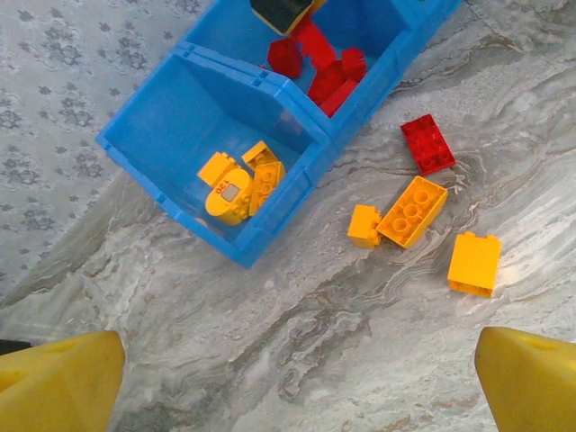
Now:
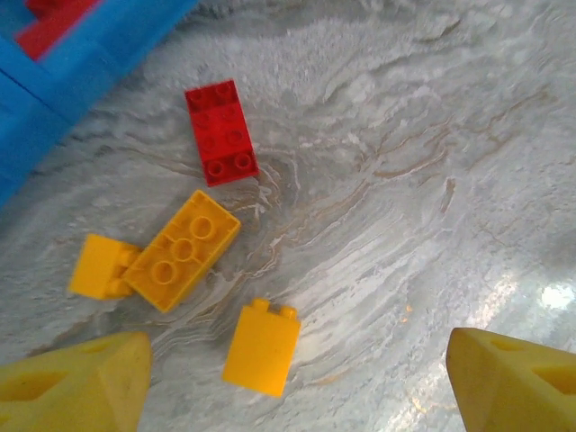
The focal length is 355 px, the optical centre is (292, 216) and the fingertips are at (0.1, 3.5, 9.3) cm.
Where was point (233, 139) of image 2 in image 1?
[436, 145]
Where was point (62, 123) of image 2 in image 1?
[335, 152]
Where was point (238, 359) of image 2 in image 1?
[458, 266]
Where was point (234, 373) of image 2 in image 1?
[456, 274]
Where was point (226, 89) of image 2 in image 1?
[426, 119]
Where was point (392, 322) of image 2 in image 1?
out of view
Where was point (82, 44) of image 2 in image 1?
[350, 107]
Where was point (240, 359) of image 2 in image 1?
[460, 266]
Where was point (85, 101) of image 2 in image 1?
[346, 140]
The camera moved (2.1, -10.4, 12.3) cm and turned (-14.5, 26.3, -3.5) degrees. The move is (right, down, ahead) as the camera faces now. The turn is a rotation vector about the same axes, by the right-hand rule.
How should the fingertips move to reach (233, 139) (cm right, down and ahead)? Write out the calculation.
Same point in image 1: (436, 145)
Lens distortion: small
Corrected for the turn = (436, 145) rotated by (14.5, -26.3, 3.5) degrees = (276, 57)
Parallax in y = 57 - 139 = -82 px
Pixels from centre = 57 - 216 = -159 px
Depth = (focal length · move down - pixels from centre · move ahead) / parallax = (355 · (-10.4) - (-159) · 12.3) / (-82) = (-3692 - (-1955.7)) / (-82) = -1736.3 / (-82) = 21.2 cm
Right of the camera = (x - centre x) · depth / focal length = (233 - 292) · 21.2 / 355 = -3.5 cm
Down from the camera = (y - centre y) · depth / focal length = (139 - 216) · 21.2 / 355 = -4.6 cm
Offset = (right, down, depth) - fingertips = (-3.5, -4.6, 21.2) - (0.1, 3.5, 9.3) = (-3.6, -8.1, 11.9) cm
Would the fingertips close on that exact spot? no
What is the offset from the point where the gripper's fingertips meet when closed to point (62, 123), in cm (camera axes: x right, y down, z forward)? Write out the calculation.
Same point in image 1: (335, 152)
Lens distortion: small
Corrected for the turn = (335, 152) rotated by (14.5, -26.3, 3.5) degrees = (170, 43)
Parallax in x = 170 - 62 = 108 px
Pixels from centre = 170 - 292 = -122 px
Depth = (focal length · move right - pixels from centre · move ahead) / parallax = (355 · 2.1 - (-122) · 12.3) / 108 = (745.5 - (-1500.6)) / 108 = 2246.1 / 108 = 20.8 cm
Right of the camera ≈ -13.7 cm
Down from the camera ≈ -5.5 cm
Offset = (right, down, depth) - fingertips = (-13.7, -5.5, 20.8) - (0.1, 3.5, 9.3) = (-13.8, -9.0, 11.5) cm
Would the fingertips close on that exact spot? no
